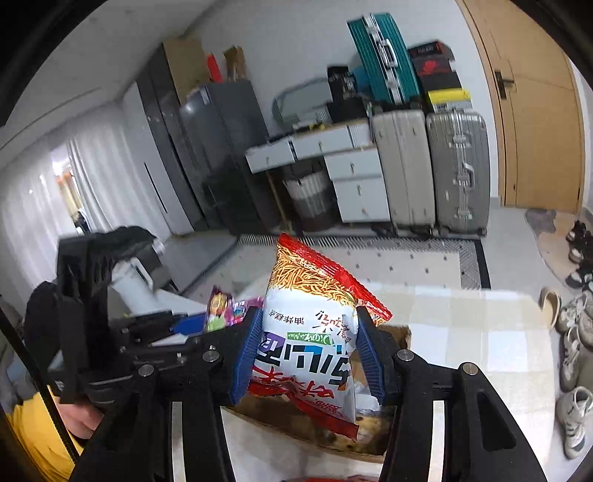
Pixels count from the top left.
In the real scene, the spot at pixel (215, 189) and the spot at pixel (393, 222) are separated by 1.9 metres, point to point.
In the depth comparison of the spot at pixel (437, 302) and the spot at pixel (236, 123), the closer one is the spot at pixel (437, 302).
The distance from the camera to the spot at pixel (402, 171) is 1.3 metres.
